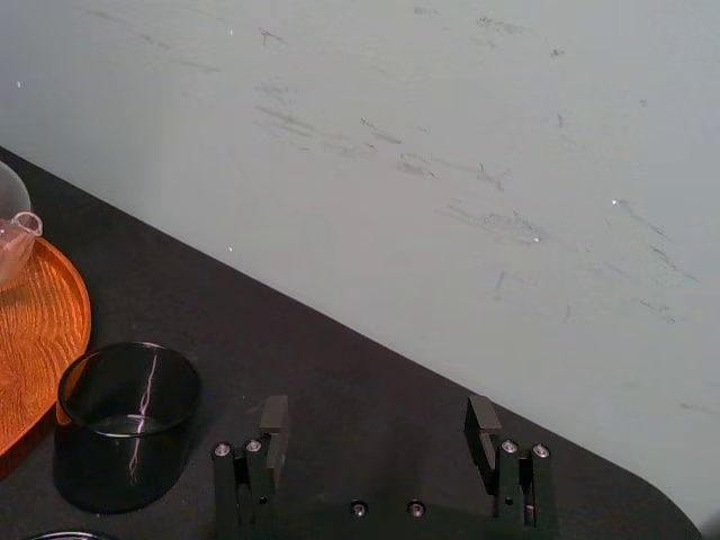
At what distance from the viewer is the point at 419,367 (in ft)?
1.444

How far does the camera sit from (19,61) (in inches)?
18.65

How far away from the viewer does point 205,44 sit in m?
0.403

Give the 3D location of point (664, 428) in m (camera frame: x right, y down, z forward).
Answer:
(0.280, 0.140, 0.407)

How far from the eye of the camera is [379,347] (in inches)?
17.54

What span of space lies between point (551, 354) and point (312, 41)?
1.158 ft

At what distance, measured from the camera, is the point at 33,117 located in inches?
19.46

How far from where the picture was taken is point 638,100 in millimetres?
324

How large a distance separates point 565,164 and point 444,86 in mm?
116

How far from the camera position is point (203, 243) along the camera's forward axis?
480mm

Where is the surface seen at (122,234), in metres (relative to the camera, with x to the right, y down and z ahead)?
(-0.248, -0.044, 0.454)

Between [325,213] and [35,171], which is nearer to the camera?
[325,213]

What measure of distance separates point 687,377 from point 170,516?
41.9 centimetres

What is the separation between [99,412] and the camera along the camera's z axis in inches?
10.35

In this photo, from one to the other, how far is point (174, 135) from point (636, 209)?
16.85 inches

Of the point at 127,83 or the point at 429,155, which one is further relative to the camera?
the point at 127,83

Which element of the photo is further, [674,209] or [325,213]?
[325,213]
